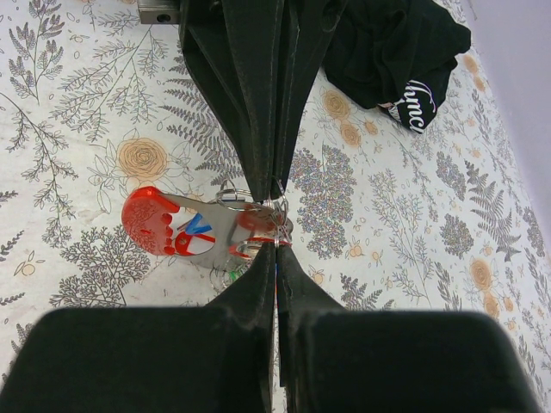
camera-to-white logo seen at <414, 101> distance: 41.7 cm
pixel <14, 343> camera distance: 21.2 cm
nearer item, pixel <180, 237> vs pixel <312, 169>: pixel <180, 237>
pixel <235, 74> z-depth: 13.9 cm
